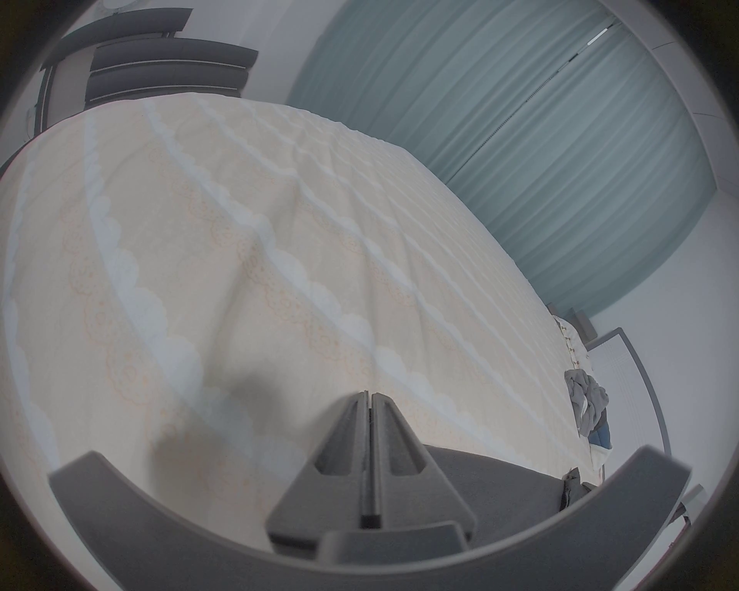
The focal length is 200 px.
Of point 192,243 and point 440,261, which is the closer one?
point 192,243

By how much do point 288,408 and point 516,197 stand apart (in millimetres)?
1598

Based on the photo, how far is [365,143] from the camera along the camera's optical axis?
475 mm

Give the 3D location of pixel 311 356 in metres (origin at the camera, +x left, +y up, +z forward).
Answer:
(0.028, -0.030, 0.094)

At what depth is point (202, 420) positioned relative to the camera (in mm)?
53

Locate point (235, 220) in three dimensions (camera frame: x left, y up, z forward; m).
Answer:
(0.082, 0.047, 0.105)

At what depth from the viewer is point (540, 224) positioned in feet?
3.526

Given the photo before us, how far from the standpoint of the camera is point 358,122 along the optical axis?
122.2 centimetres

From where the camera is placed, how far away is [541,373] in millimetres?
303

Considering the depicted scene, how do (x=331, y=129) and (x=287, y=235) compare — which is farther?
(x=331, y=129)

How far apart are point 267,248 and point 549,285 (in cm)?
187.8

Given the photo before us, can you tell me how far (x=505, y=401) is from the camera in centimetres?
17.7

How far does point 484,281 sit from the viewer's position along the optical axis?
34.3 centimetres

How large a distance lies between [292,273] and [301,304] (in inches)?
0.81

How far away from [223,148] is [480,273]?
1.390ft

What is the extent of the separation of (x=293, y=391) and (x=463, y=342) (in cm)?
16.5

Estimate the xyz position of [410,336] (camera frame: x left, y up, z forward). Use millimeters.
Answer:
(-31, -30, 144)

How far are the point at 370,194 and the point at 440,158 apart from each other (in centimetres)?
130.4

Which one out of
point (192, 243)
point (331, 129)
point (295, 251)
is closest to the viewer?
point (192, 243)

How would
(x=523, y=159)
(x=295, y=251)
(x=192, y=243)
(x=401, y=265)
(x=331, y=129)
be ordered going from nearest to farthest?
(x=192, y=243) < (x=295, y=251) < (x=401, y=265) < (x=331, y=129) < (x=523, y=159)

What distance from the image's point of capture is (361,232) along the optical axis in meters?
0.180

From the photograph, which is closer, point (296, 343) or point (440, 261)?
point (296, 343)

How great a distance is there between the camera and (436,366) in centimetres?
14.3
